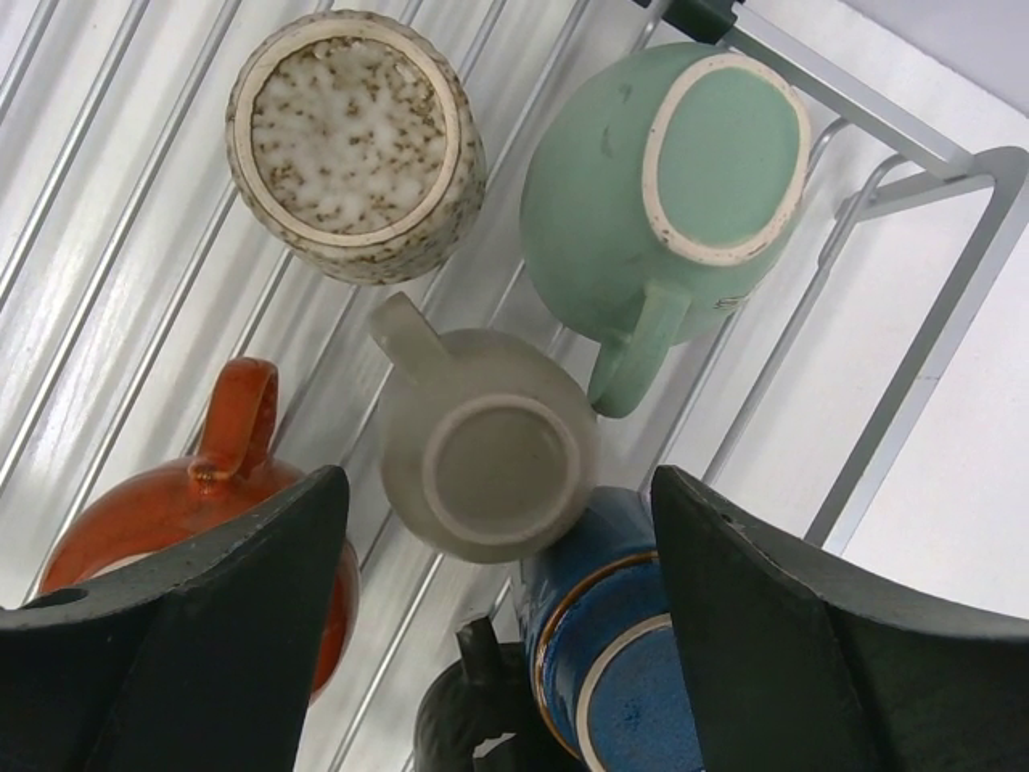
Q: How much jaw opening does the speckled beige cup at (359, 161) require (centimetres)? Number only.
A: 6.9
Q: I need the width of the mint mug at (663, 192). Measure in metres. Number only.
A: 0.088
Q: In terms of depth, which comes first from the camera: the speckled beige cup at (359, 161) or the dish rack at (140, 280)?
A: speckled beige cup
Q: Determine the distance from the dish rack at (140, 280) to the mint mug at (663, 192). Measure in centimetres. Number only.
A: 19.8
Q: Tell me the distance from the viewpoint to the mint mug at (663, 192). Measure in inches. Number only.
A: 6.0
